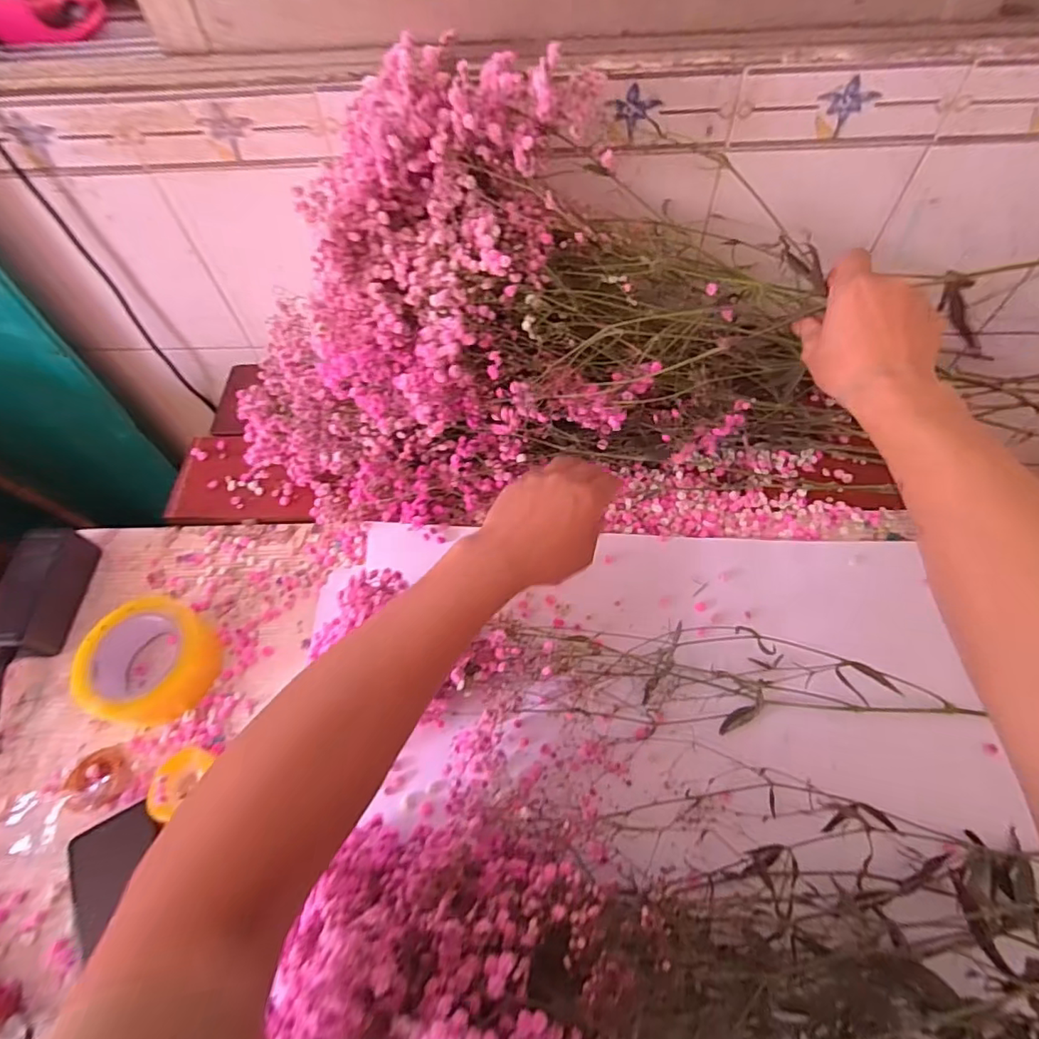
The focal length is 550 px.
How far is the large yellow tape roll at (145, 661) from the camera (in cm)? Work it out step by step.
Edge pixels: (71, 664), (222, 663)
Real span ~ 14.7 cm
Apparent span = sqrt((222 - 71)**2 + (664 - 663)**2) = 151 px
Distance from the camera = focal length * real span / apparent span = 550 * 14.7 / 151 = 53.5 cm
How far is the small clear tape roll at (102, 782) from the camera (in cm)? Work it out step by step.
Edge pixels: (64, 779), (133, 779)
Real span ~ 6.3 cm
Apparent span = 133 - 64 = 69 px
Distance from the camera = focal length * real span / apparent span = 550 * 6.3 / 69 = 50.2 cm
